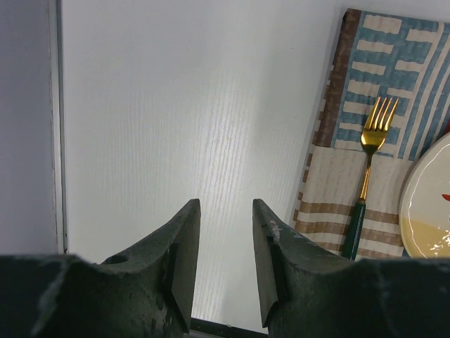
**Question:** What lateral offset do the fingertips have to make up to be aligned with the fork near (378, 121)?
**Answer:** 154 millimeters right

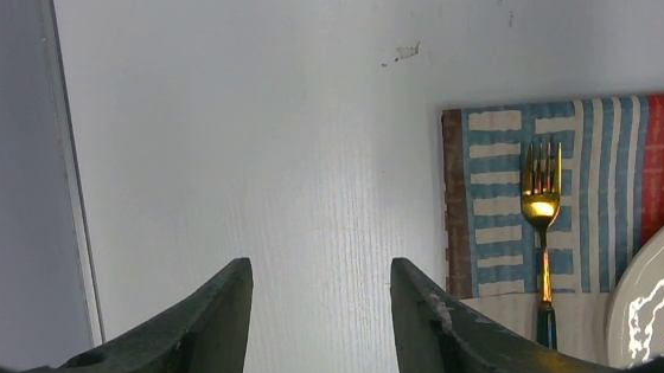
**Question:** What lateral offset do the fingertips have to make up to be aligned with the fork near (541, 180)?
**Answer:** 142 millimeters right

